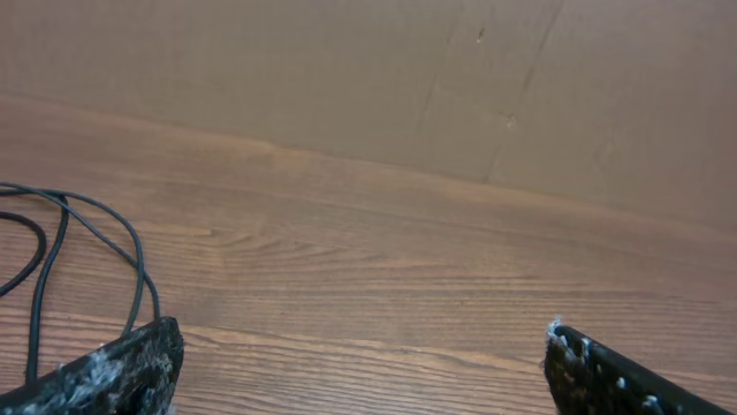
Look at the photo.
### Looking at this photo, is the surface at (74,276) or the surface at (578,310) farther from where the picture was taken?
the surface at (578,310)

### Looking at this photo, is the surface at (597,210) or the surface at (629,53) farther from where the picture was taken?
the surface at (597,210)

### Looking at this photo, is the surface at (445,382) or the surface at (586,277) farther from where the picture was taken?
the surface at (586,277)

